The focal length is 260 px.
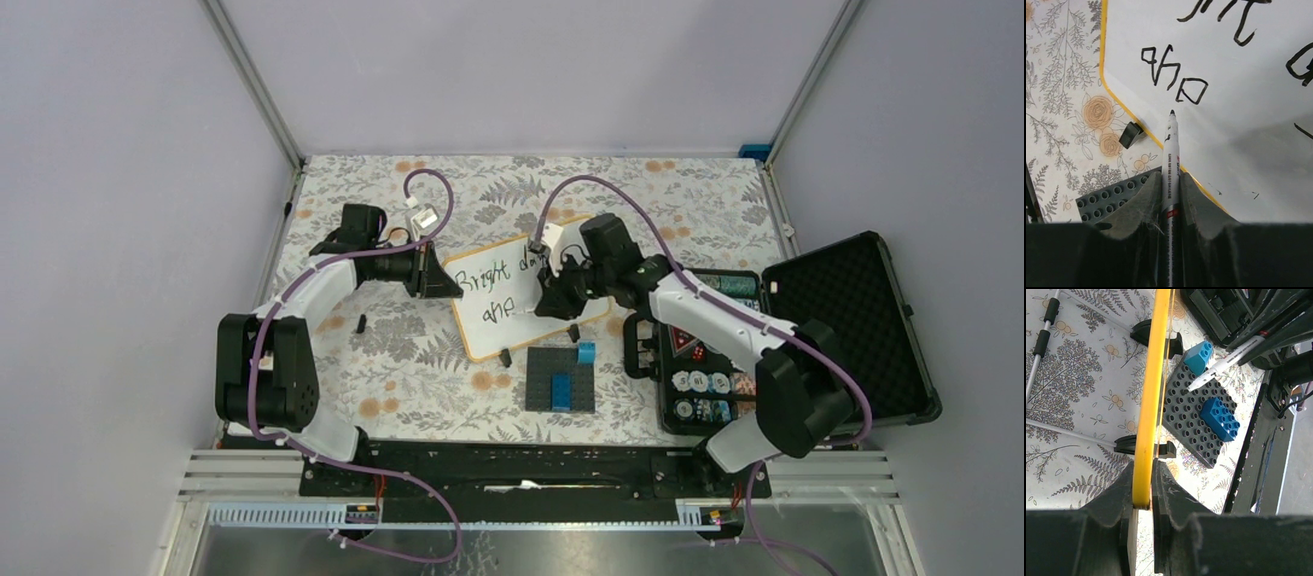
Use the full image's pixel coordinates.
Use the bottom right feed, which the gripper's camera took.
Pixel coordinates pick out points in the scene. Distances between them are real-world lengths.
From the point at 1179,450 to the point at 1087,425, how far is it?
134mm

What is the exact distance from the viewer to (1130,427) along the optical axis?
303mm

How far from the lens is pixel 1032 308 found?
0.803 feet

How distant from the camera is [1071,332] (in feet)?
0.88

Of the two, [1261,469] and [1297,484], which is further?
[1297,484]

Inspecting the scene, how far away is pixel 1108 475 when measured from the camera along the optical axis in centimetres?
27.4

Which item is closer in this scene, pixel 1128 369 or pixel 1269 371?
pixel 1128 369

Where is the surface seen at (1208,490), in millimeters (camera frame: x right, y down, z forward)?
(55, 85, 376)

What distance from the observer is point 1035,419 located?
0.23 m

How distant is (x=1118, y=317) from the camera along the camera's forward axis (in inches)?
12.38

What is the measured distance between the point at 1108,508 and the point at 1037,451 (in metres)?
0.18

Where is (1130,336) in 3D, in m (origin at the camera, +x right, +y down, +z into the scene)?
(-0.049, -0.121, 0.320)

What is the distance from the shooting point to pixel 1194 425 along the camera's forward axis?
362 millimetres

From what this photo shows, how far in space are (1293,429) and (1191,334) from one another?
0.33 metres

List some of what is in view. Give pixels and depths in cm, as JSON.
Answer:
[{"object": "whiteboard", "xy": [1156, 378], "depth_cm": 10.2}]

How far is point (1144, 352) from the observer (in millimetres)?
333

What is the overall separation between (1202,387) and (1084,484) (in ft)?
0.73

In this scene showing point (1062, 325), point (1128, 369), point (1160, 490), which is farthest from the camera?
point (1128, 369)
